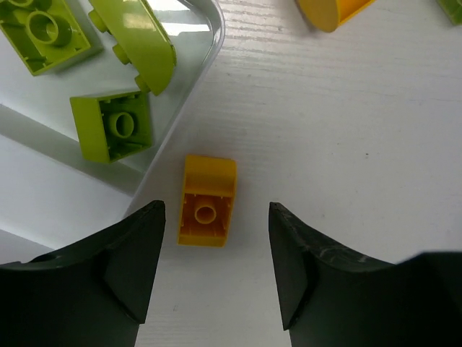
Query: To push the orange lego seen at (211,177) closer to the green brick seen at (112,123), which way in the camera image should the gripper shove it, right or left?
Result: left
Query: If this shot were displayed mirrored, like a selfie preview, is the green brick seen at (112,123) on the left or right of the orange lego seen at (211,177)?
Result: right
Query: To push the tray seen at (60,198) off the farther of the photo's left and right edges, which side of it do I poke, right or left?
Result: left
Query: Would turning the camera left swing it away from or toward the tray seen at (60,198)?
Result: toward
